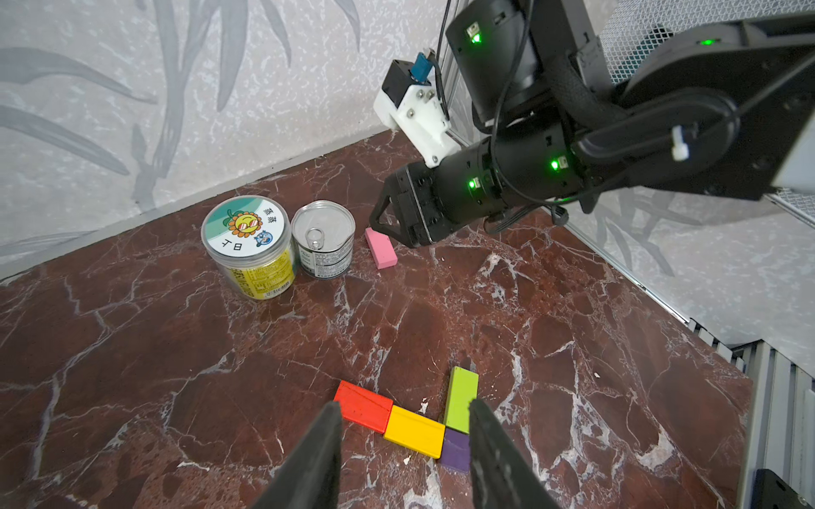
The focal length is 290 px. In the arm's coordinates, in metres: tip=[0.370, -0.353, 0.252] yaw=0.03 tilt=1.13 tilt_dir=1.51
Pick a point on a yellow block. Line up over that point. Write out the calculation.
Yellow block: pixel (411, 430)
Going straight down, the gripper lands at: (360, 463)
Error right in the image ≈ 0.050 m
Error up in the image ≈ 0.027 m
Image right, in the arm's axes = (cos(yaw), sin(yaw)) = (cos(0.03), sin(0.03)) = (1.000, 0.030)
Image up, in the arm's axes = (-sin(yaw), cos(yaw)) = (-0.030, 1.000)
Move = error right * image right + error up * image up = 0.050 * (1.000, 0.030) + 0.027 * (-0.030, 1.000) = (0.049, 0.029) m
New position = tip + move = (0.370, -0.353) + (0.049, 0.029) = (0.419, -0.324) m
Distance to move = sqrt(0.049^2 + 0.029^2) = 0.057 m
Lined up before moving (within 0.02 m)? 0.057 >= 0.02, so no
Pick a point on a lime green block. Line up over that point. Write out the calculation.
Lime green block: pixel (462, 391)
Going straight down, the gripper lands at: (360, 463)
Error right in the image ≈ 0.110 m
Error up in the image ≈ 0.064 m
Image right, in the arm's axes = (cos(yaw), sin(yaw)) = (cos(0.03), sin(0.03)) = (1.000, 0.030)
Image up, in the arm's axes = (-sin(yaw), cos(yaw)) = (-0.030, 1.000)
Move = error right * image right + error up * image up = 0.110 * (1.000, 0.030) + 0.064 * (-0.030, 1.000) = (0.108, 0.067) m
New position = tip + move = (0.370, -0.353) + (0.108, 0.067) = (0.478, -0.286) m
Distance to move = sqrt(0.108^2 + 0.067^2) = 0.127 m
Lined up before moving (within 0.02 m)? 0.127 >= 0.02, so no
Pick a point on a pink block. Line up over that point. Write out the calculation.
Pink block: pixel (380, 246)
Going straight down, the gripper lands at: (360, 463)
Error right in the image ≈ 0.006 m
Error up in the image ≈ 0.239 m
Image right, in the arm's axes = (cos(yaw), sin(yaw)) = (cos(0.03), sin(0.03)) = (1.000, 0.030)
Image up, in the arm's axes = (-sin(yaw), cos(yaw)) = (-0.030, 1.000)
Move = error right * image right + error up * image up = 0.006 * (1.000, 0.030) + 0.239 * (-0.030, 1.000) = (-0.001, 0.239) m
New position = tip + move = (0.370, -0.353) + (-0.001, 0.239) = (0.369, -0.114) m
Distance to move = sqrt((-0.001)^2 + 0.239^2) = 0.239 m
Lined up before moving (within 0.02 m)? 0.239 >= 0.02, so no
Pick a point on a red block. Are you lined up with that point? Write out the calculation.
Red block: pixel (366, 407)
Going straight down, the gripper lands at: (360, 463)
Error right in the image ≈ 0.002 m
Error up in the image ≈ 0.045 m
Image right, in the arm's axes = (cos(yaw), sin(yaw)) = (cos(0.03), sin(0.03)) = (1.000, 0.030)
Image up, in the arm's axes = (-sin(yaw), cos(yaw)) = (-0.030, 1.000)
Move = error right * image right + error up * image up = 0.002 * (1.000, 0.030) + 0.045 * (-0.030, 1.000) = (0.001, 0.045) m
New position = tip + move = (0.370, -0.353) + (0.001, 0.045) = (0.371, -0.308) m
Distance to move = sqrt(0.001^2 + 0.045^2) = 0.045 m
Lined up (within 0.02 m)? 0.045 >= 0.02, so no
